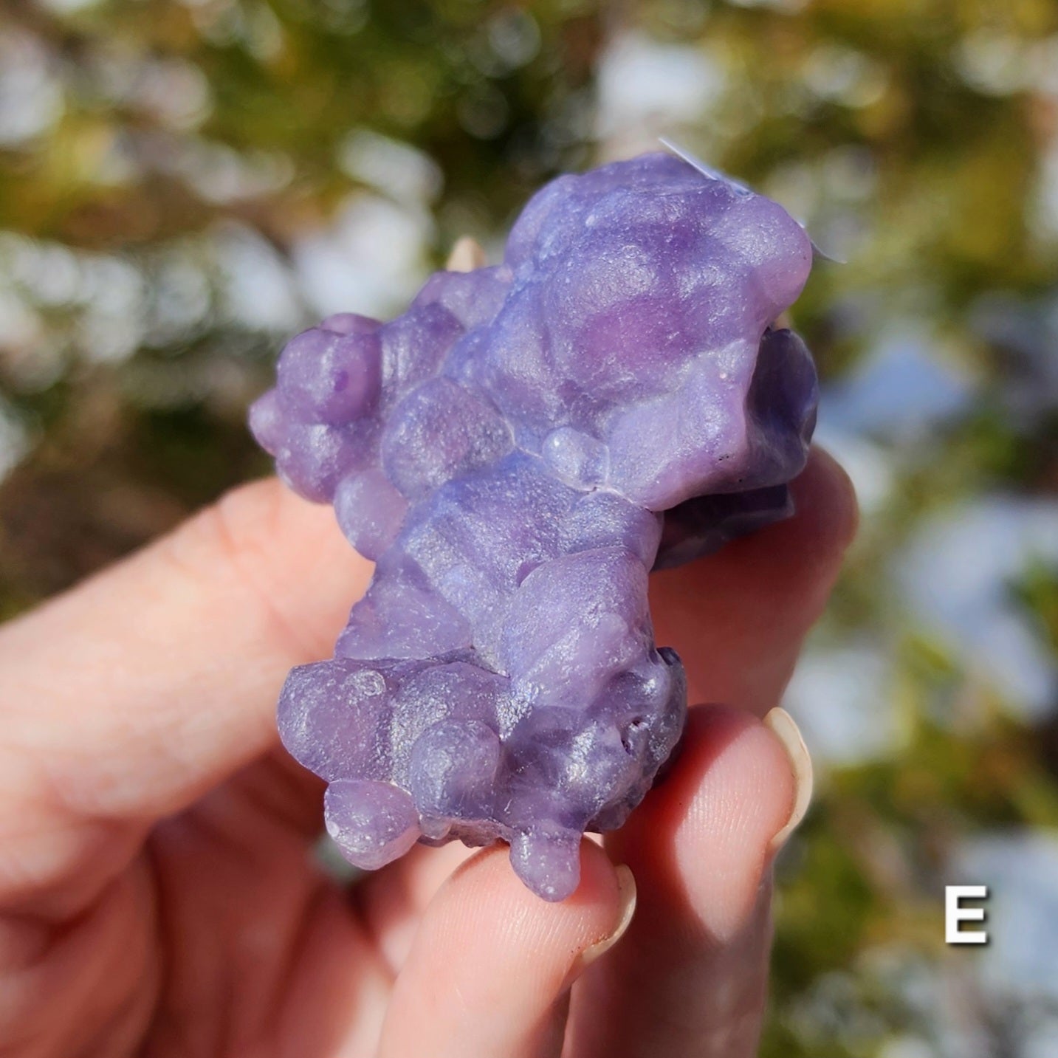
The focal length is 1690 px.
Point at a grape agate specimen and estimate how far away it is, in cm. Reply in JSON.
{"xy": [537, 508], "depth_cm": 13.5}
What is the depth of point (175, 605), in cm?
16.0
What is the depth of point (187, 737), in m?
0.159
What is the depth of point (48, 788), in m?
0.155
